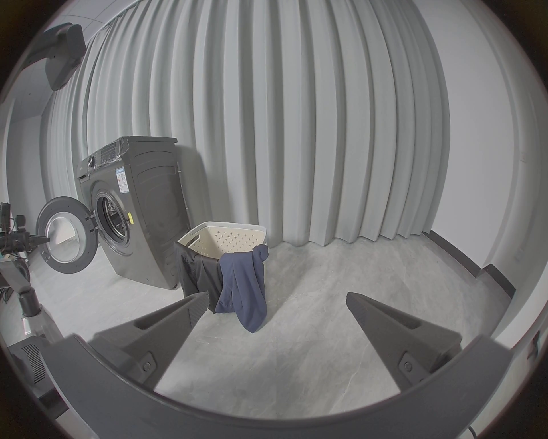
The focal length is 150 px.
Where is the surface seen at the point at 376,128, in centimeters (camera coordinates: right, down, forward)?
(71.5, -63.4, 80.5)

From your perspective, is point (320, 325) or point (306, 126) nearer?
point (320, 325)

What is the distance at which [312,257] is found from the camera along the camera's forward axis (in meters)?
1.02

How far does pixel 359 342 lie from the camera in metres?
0.46

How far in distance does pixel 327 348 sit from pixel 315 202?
861mm

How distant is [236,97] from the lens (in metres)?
0.72

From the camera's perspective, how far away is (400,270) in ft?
2.64

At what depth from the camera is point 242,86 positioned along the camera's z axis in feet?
2.27

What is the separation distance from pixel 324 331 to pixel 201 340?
0.54m

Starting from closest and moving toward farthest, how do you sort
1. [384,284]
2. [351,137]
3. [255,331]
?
[255,331] → [384,284] → [351,137]

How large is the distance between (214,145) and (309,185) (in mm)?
676

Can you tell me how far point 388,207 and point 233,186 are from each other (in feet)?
3.98

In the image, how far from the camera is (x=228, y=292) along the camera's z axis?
53.4cm

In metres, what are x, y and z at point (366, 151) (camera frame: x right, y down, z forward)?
(0.610, -0.446, 0.832)

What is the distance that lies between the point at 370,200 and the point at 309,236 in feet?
1.83

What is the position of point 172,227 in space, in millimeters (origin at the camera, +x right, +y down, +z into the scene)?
(-600, 50, 767)

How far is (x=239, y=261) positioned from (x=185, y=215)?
2.186 ft

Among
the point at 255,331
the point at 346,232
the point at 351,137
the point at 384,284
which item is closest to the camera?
the point at 255,331

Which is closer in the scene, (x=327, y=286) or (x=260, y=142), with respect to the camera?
(x=327, y=286)

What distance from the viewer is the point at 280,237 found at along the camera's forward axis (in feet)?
3.73

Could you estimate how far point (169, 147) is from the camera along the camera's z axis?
69.7cm

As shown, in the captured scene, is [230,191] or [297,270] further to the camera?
[230,191]

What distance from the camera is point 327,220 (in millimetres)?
1025
